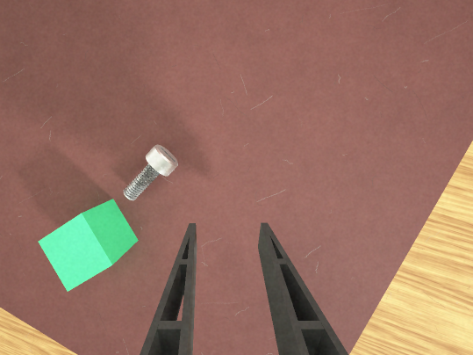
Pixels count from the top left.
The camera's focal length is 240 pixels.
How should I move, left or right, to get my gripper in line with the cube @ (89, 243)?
left
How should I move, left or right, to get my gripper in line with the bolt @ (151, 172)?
left
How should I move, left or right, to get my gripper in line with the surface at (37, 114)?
left
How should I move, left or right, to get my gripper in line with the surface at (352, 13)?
right
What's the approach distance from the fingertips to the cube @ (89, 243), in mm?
7 millimeters
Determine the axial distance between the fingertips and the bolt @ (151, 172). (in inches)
1.5 inches
